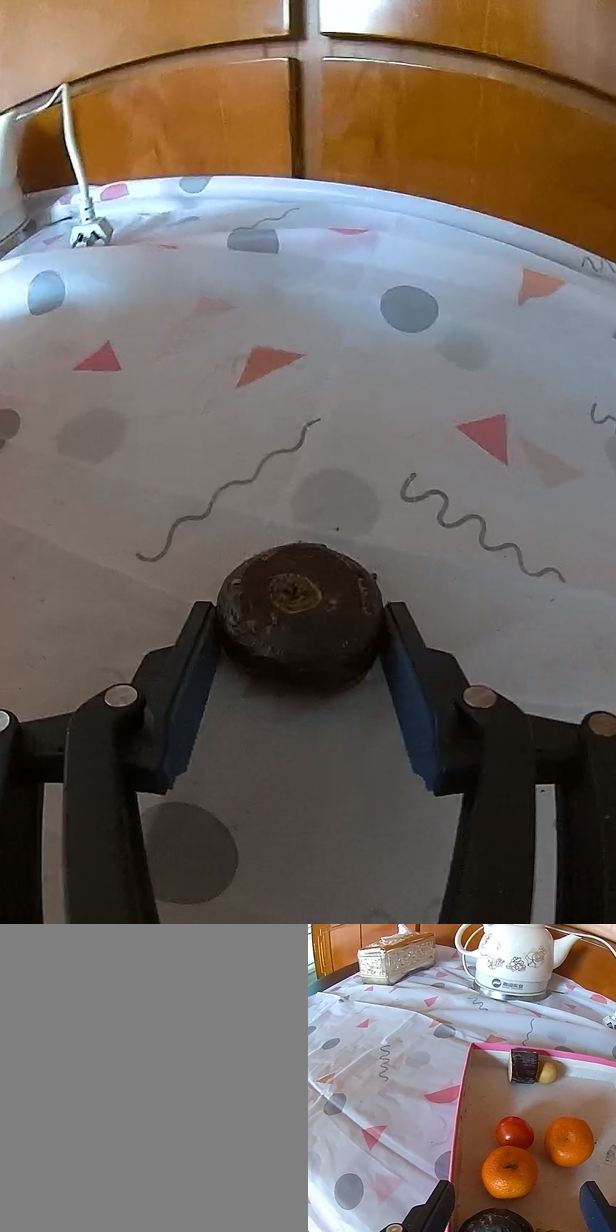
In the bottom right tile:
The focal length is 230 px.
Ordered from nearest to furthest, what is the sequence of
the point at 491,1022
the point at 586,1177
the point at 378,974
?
the point at 586,1177
the point at 491,1022
the point at 378,974

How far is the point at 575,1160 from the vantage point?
0.485 ft

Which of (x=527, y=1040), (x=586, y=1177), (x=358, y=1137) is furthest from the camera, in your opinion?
(x=527, y=1040)

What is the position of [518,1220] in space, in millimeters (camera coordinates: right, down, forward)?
(31, 84, 113)

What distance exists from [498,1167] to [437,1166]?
5.8cm

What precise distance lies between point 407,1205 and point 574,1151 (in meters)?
0.133

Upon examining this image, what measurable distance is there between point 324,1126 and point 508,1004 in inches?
12.95

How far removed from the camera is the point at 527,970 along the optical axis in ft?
1.195

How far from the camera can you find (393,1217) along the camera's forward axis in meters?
0.143

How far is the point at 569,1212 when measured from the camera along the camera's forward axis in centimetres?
13.7

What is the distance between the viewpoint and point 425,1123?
205 mm

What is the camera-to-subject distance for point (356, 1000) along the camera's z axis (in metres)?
0.430

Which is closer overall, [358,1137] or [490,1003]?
[358,1137]

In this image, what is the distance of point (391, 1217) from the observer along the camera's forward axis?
5.63 inches

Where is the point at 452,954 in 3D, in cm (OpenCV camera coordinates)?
(-4.5, -35.8, 59.7)

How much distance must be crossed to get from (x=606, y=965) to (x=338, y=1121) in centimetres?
54.0

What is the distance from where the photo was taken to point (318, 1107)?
223 millimetres

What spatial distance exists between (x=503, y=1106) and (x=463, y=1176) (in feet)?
0.266

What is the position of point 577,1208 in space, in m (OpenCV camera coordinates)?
(0.086, 0.099, 0.139)

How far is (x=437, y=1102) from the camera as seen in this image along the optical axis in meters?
0.224

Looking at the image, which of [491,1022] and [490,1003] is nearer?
[491,1022]

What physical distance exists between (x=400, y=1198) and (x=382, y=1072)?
151mm

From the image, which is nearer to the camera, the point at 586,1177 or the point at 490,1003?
the point at 586,1177
